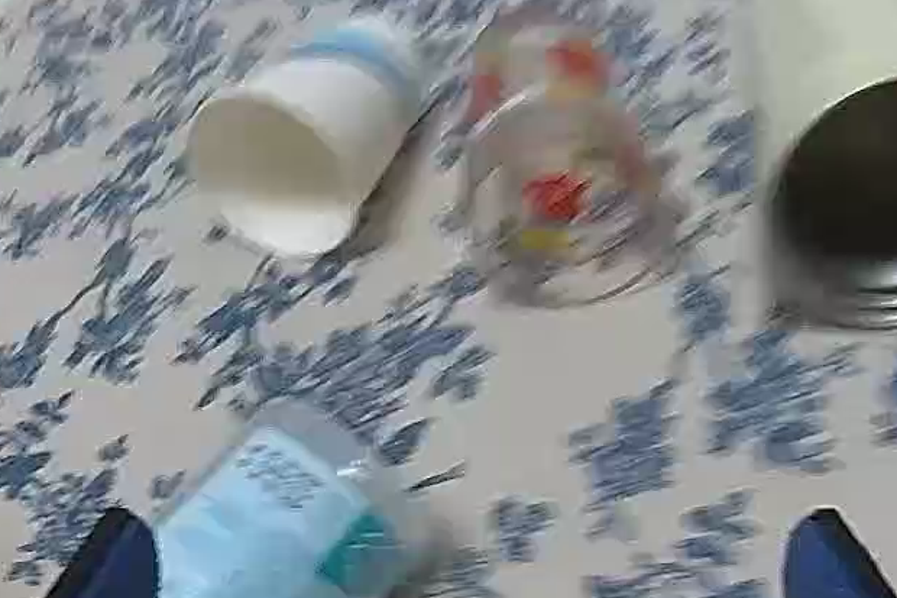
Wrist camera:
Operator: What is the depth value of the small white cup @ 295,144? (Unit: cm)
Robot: 30.0 centimeters.
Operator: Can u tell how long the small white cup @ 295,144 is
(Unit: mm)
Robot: 95 millimeters.
